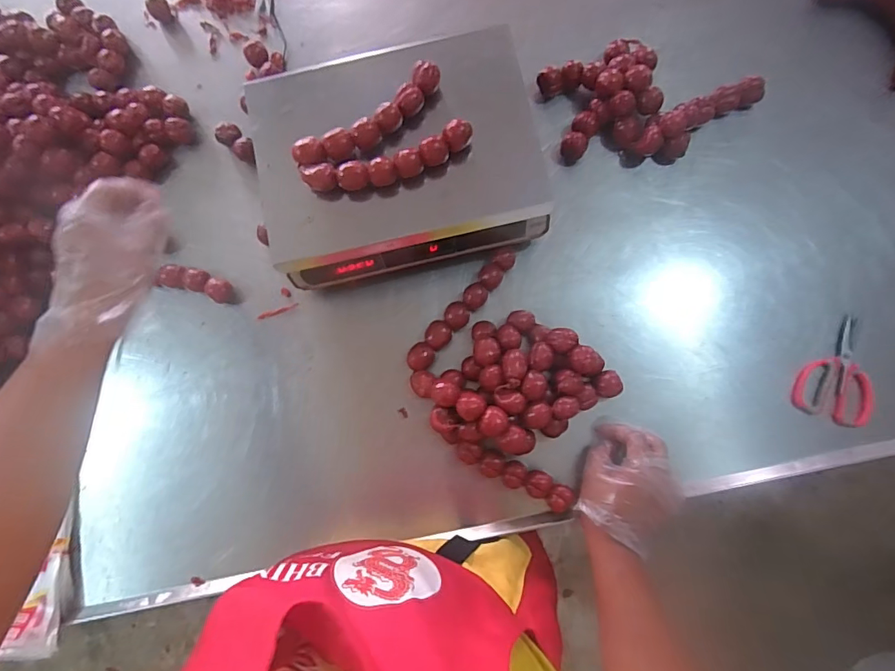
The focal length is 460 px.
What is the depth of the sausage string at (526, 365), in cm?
60.2
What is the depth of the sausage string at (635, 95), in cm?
65.7
